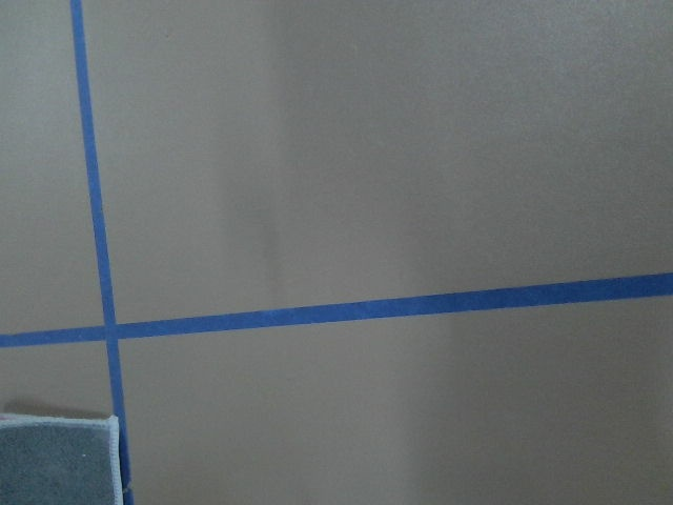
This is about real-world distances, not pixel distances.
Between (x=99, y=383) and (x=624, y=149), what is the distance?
13.67 inches

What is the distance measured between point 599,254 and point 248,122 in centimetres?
20.7

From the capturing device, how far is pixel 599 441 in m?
0.231

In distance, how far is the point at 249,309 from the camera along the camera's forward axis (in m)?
0.296

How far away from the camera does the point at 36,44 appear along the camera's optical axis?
358 mm

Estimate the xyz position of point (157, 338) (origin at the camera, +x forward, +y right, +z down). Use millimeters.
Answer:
(319, -118, 58)

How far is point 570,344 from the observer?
0.235 m

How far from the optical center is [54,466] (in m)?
0.344

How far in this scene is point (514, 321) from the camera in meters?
0.244

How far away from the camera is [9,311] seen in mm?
367

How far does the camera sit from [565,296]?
0.236 meters

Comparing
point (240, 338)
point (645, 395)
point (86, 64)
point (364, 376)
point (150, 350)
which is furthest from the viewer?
point (86, 64)

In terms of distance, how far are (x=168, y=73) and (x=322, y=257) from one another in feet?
0.530

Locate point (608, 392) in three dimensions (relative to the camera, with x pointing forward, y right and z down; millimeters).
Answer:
(230, 129, 67)

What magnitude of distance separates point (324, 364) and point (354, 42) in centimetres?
18.3

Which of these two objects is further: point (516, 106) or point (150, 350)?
point (150, 350)

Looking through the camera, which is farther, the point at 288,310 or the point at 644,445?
the point at 288,310

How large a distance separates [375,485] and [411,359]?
0.244ft

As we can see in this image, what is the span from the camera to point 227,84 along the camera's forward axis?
0.302 metres

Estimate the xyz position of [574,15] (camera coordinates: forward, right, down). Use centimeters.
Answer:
(23.4, 11.5, -11.4)

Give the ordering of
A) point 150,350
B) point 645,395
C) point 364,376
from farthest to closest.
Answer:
point 150,350, point 364,376, point 645,395

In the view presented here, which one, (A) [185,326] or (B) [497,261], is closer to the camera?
(B) [497,261]

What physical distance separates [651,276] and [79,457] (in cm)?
36.8
